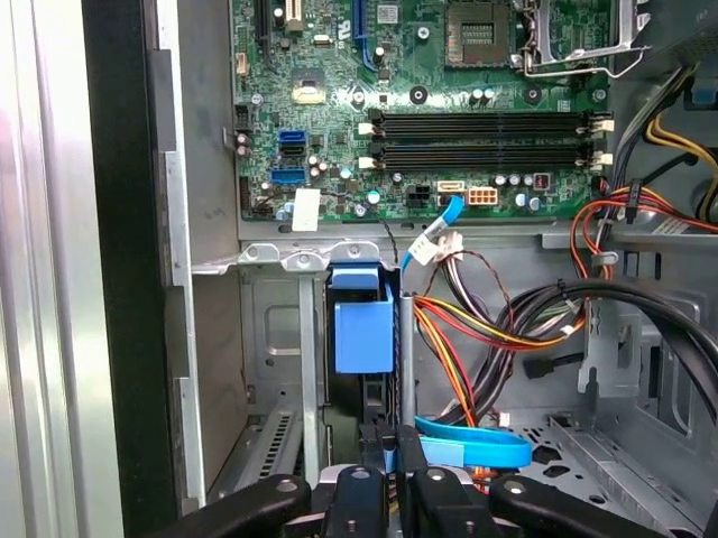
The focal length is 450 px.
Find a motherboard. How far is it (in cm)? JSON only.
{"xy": [395, 107], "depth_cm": 29.1}
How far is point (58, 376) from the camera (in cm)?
32.8
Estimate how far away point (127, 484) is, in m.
0.15
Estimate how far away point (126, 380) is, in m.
0.15
